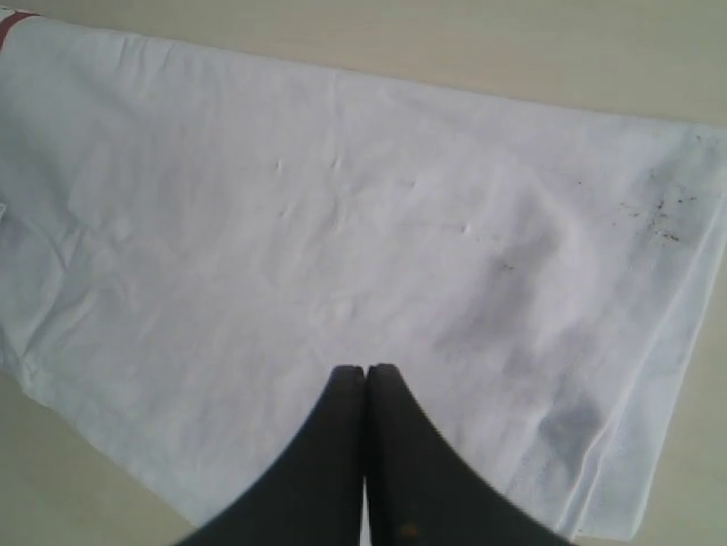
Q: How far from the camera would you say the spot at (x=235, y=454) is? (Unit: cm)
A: around 29 cm
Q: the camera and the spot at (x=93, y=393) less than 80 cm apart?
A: yes
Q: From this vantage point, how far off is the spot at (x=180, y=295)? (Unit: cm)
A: around 32 cm
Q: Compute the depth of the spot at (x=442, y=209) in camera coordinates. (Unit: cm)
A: around 26 cm
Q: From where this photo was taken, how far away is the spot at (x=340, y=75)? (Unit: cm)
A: around 30 cm
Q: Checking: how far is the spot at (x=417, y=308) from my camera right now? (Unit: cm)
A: around 26 cm
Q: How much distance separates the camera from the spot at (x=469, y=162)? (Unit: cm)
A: around 26 cm
